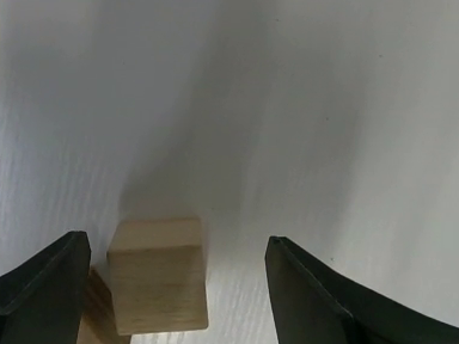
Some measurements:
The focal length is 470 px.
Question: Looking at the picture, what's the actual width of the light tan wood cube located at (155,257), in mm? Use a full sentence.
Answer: To fit around the light tan wood cube located at (155,257), the fingers should spread 28 mm.

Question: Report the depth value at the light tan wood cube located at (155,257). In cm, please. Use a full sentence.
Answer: The camera is separated from the light tan wood cube located at (155,257) by 14 cm.

